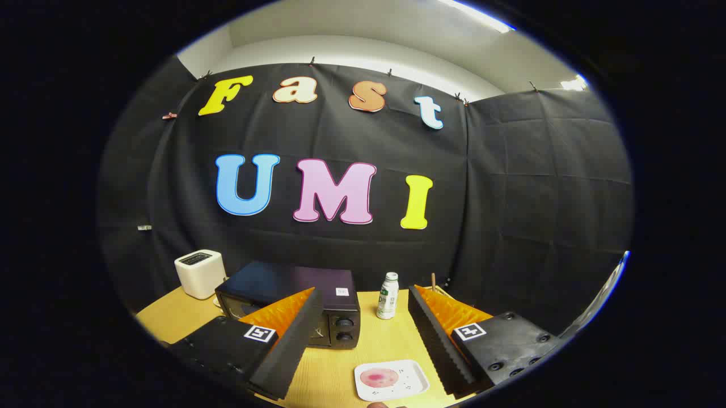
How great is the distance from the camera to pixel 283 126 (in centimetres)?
73.7

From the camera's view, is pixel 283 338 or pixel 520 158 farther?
pixel 520 158

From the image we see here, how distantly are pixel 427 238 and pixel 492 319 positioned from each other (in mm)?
947

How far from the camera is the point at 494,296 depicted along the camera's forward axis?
74.0 cm

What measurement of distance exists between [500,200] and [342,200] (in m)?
0.851

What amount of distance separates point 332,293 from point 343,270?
14.6 cm

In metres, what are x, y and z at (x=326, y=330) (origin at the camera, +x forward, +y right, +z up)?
(0.307, -0.086, -0.288)

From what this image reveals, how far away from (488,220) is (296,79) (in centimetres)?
143.0

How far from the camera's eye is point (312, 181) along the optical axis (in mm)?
788

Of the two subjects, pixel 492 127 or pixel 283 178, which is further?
pixel 492 127

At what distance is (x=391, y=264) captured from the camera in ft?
2.966

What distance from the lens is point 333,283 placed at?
42.3 cm

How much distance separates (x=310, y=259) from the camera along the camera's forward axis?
79.0 centimetres

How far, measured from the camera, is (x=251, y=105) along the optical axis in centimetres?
66.9

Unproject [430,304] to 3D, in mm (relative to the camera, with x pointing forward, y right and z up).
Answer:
(105, 42, -72)

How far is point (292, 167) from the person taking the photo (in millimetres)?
760

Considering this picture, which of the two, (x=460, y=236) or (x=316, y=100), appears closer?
(x=316, y=100)
